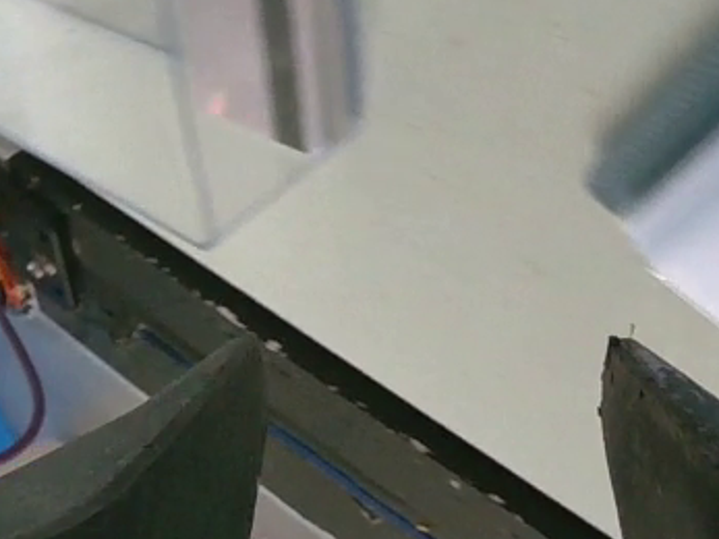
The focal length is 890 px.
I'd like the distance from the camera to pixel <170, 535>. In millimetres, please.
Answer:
96 millimetres.
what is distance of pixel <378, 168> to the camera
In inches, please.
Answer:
10.9 inches.
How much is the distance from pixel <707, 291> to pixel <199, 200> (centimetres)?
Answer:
21.6 centimetres.
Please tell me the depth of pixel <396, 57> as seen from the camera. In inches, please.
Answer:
9.6 inches.
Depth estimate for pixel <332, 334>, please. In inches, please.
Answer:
13.8 inches.
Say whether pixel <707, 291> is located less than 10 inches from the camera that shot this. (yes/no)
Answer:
Yes.
